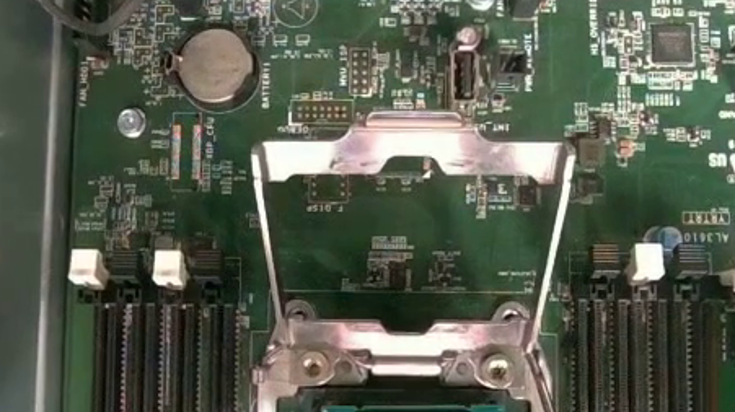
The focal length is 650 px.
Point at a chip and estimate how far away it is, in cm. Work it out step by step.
Location: (670, 39)
Edge pixels: (651, 44), (693, 44)
Apparent size = 693 - 651 = 42 px
Physical size: about 1.1 cm
Depth = focal length * physical size / apparent size = 650 * 1.1 / 42 = 17.0 cm
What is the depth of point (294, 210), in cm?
17.2
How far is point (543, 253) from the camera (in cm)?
17.1
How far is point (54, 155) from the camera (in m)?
0.17
